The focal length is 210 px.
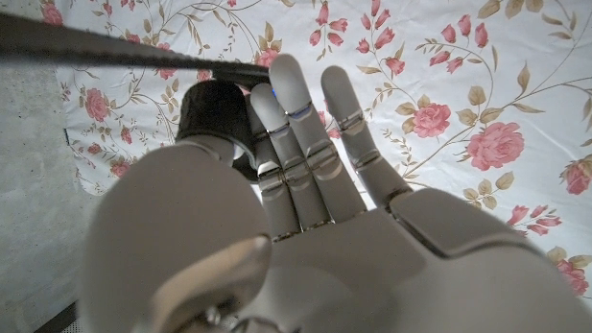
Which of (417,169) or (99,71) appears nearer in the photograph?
(417,169)

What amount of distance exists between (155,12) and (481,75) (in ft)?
1.871

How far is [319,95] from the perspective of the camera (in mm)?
364

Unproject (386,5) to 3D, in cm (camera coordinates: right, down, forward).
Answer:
(12.6, -20.8, 30.6)

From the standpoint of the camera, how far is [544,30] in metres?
0.265

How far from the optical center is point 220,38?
1.300 ft

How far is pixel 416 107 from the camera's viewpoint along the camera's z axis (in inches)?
12.78

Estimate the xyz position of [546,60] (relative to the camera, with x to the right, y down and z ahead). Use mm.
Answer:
(308, -119, 271)

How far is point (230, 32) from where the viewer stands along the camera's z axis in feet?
1.268

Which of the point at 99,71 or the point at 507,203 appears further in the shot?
the point at 99,71

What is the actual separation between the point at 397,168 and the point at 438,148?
0.203 ft

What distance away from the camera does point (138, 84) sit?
1.605ft

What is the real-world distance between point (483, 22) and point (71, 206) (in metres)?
1.294

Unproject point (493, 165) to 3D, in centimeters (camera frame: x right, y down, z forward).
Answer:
(28.5, -0.1, 31.3)

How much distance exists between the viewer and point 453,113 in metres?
0.313

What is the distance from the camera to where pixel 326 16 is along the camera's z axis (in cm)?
33.2

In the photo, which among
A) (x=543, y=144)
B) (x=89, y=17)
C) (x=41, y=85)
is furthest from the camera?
(x=41, y=85)

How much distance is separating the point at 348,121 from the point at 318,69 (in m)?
0.275

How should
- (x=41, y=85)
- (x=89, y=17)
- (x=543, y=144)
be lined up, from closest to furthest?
(x=543, y=144) < (x=89, y=17) < (x=41, y=85)

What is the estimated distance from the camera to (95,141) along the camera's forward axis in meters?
0.589

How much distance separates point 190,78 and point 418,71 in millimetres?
416

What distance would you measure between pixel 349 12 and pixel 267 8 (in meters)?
0.135

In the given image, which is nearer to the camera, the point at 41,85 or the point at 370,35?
the point at 370,35
